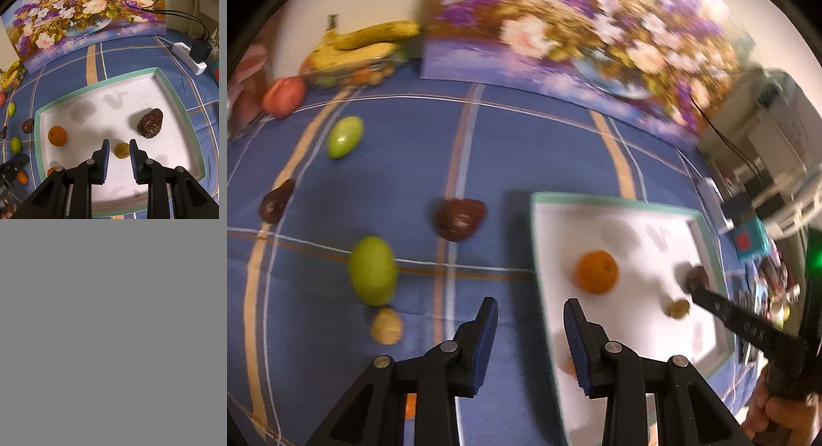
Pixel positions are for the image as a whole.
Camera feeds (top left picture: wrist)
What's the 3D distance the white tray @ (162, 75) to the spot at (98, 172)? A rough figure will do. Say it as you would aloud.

one hundred ninety-one millimetres

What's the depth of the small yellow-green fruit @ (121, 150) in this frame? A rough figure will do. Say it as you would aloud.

one hundred thirty-nine millimetres

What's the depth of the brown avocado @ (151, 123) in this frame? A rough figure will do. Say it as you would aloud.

one hundred thirty-eight millimetres

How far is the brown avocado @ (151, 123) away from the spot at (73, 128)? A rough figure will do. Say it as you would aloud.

one hundred forty-one millimetres

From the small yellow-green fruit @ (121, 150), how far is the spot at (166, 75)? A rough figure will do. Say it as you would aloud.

one hundred eighty-five millimetres

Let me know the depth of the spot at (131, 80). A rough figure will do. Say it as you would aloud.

two hundred millimetres

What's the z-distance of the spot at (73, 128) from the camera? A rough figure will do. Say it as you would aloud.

one hundred ninety-two millimetres

